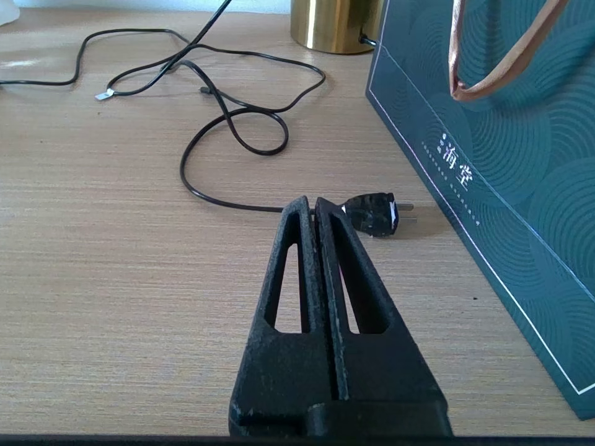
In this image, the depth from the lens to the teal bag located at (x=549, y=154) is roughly 7.3 inches.
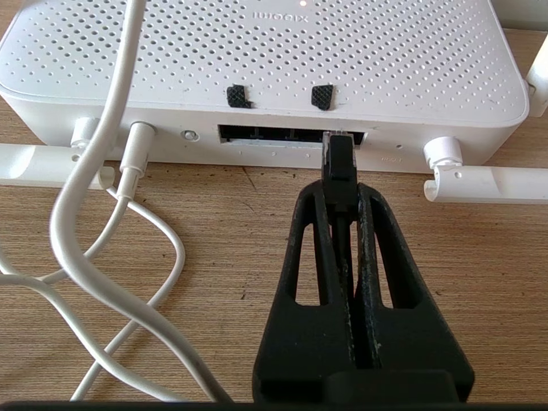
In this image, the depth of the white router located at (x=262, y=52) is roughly 5.7 inches.
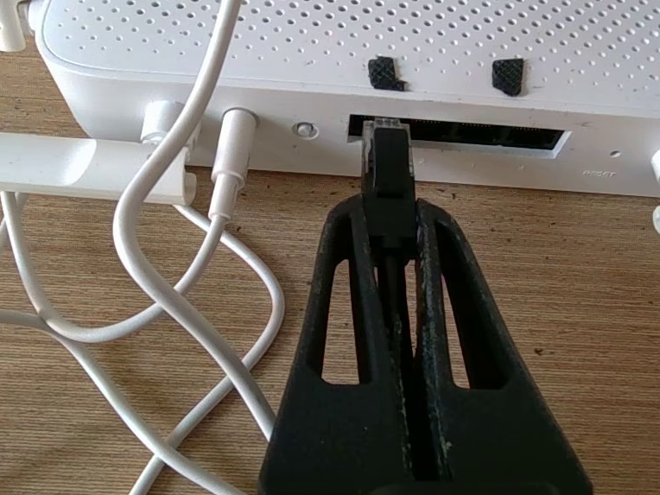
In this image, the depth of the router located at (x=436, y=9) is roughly 5.7 inches.
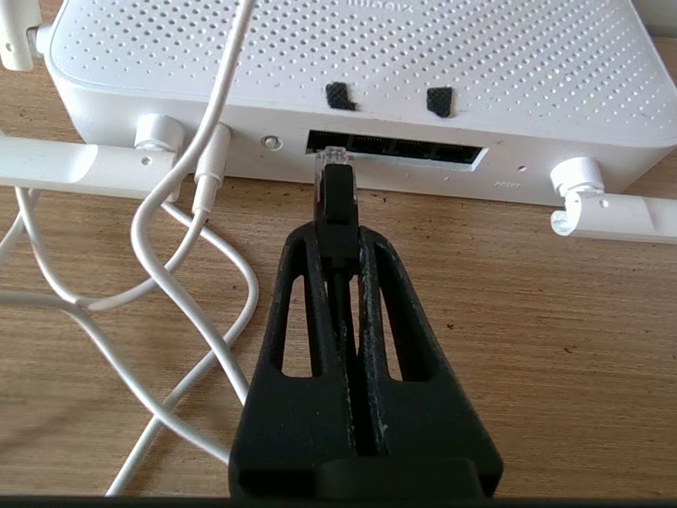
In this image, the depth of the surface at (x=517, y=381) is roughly 5.4 inches.
